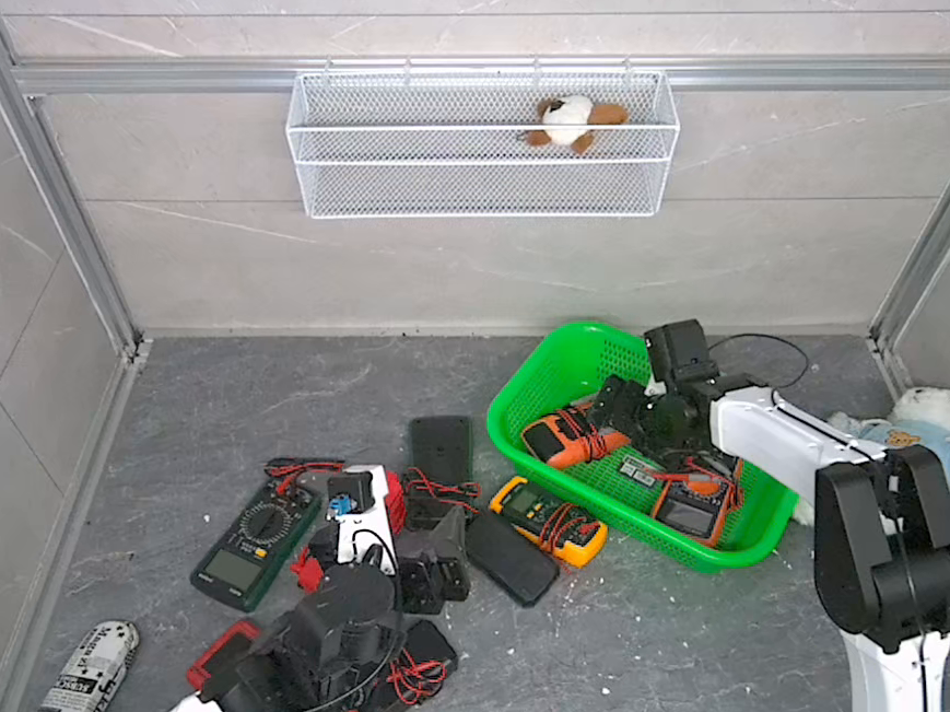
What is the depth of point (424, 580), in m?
0.675
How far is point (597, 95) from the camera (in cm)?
93.6
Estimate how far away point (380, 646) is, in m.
0.601
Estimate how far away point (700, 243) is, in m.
1.140
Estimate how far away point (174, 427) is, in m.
1.123
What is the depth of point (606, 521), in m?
0.975
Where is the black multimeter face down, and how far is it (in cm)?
(518, 564), 94.5 cm
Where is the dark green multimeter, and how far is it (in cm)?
(236, 569), 95.5 cm
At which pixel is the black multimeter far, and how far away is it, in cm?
(440, 480), 101.9 cm
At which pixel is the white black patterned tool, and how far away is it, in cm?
(101, 663), 86.6 cm
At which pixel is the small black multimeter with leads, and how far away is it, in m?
(423, 662), 0.861 m
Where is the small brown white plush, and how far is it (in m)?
(573, 120), 0.881 m
